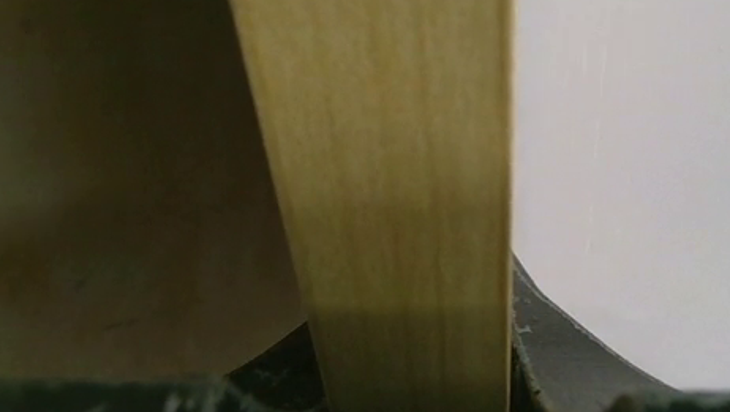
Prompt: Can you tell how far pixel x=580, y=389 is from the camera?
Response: About 0.072 m.

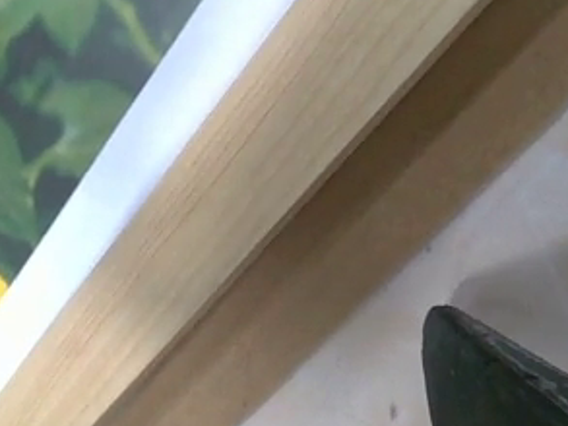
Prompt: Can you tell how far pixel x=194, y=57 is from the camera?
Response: About 0.159 m.

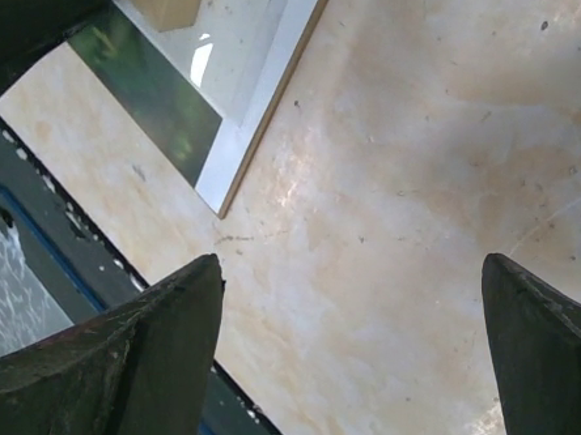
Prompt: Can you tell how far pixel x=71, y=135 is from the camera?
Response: About 0.339 m.

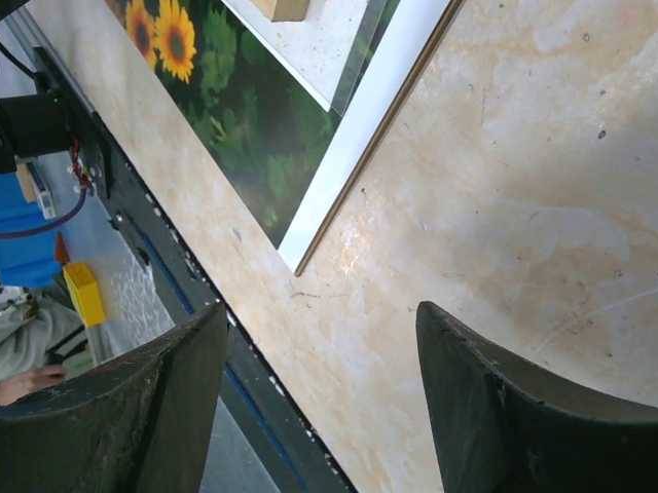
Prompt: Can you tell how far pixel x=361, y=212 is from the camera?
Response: About 0.192 m.

